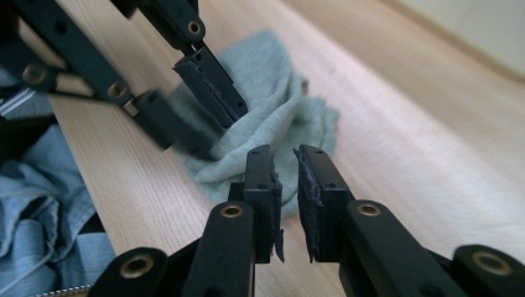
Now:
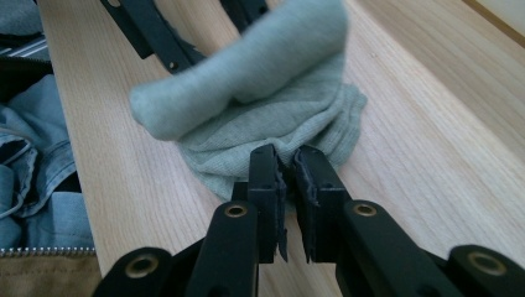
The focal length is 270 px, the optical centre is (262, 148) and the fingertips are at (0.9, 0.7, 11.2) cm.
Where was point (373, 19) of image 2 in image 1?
[323, 35]
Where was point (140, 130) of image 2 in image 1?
[145, 169]
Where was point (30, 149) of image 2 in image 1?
[52, 201]
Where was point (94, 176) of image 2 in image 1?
[113, 214]
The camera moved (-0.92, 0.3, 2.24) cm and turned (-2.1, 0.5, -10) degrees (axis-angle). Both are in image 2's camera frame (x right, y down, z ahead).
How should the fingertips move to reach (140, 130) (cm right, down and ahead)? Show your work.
Match in image 1: (145, 169)
Lens distortion: small
With the camera's turn undone = (145, 169) rotated by (2.1, -0.5, 10) degrees = (141, 138)
Disparity in y = 138 − 130 = 8 px, too small to triangulate
Depth ≈ 14.0 cm
Right of the camera = (x − centre x) × depth / focal length = (140 − 262) × 14.0 / 270 = -6.3 cm
Down from the camera = (y − centre y) × depth / focal length = (130 − 148) × 14.0 / 270 = -0.9 cm
From the fingertips = (right, down, depth) − fingertips = (-6.3, -0.9, 14.0) − (0.9, 0.7, 11.2) = (-7.2, -1.6, 2.8) cm
Between the fingers? no
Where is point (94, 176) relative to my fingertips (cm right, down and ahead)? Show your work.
Match in image 1: (113, 214)
Lens distortion: small
With the camera's turn undone = (113, 214) rotated by (2.1, -0.5, 10) degrees = (103, 177)
Disparity in x = 103 − 94 = 9 px, too small to triangulate
Depth ≈ 13.4 cm
Right of the camera = (x − centre x) × depth / focal length = (94 − 262) × 13.4 / 270 = -8.3 cm
Down from the camera = (y − centre y) × depth / focal length = (176 − 148) × 13.4 / 270 = 1.4 cm
From the fingertips = (right, down, depth) − fingertips = (-8.3, 1.4, 13.4) − (0.9, 0.7, 11.2) = (-9.2, 0.7, 2.2) cm
Between the fingers? no
